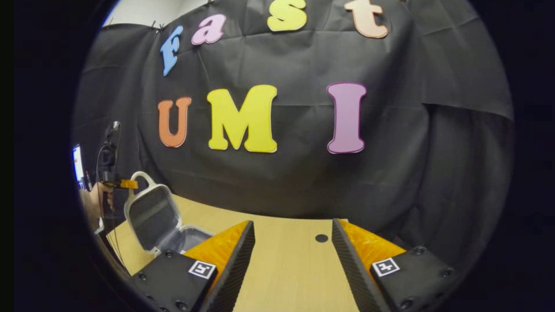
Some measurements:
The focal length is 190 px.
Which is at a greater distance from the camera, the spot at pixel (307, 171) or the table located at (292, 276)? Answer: the spot at pixel (307, 171)
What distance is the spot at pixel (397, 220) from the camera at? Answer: 0.759 metres
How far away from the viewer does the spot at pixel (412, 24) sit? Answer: 0.497 metres
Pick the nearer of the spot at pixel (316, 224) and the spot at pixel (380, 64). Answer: the spot at pixel (380, 64)
